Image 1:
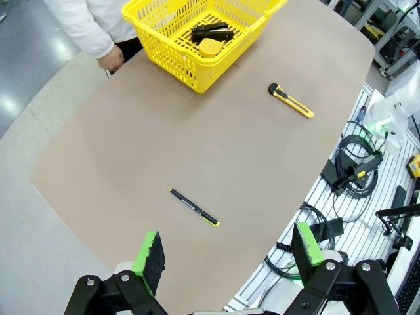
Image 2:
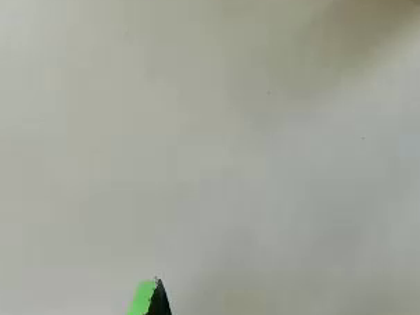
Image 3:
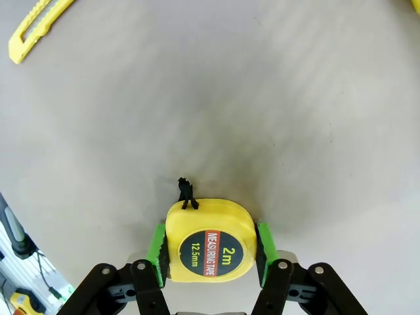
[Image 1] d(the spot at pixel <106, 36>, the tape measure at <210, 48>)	0.31 m
